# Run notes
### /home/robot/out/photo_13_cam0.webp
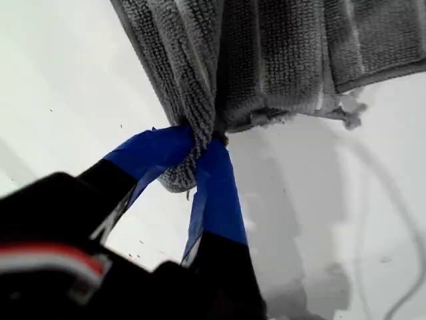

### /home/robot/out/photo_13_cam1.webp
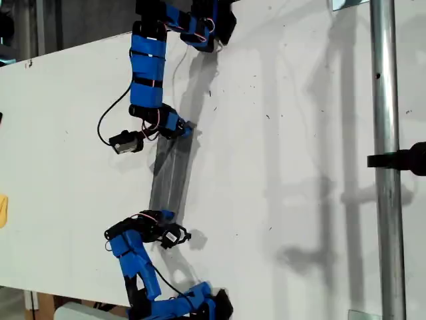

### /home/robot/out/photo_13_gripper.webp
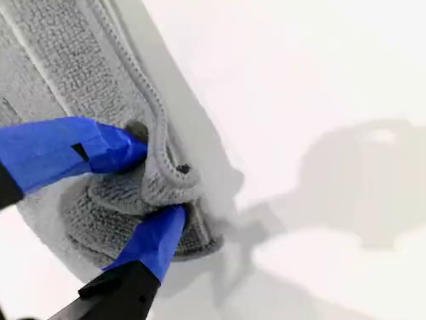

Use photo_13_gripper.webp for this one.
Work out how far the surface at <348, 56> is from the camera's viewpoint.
14.9 centimeters
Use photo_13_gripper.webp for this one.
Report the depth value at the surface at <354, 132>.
15.7 centimeters
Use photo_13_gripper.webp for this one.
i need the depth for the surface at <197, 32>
16.2 centimeters
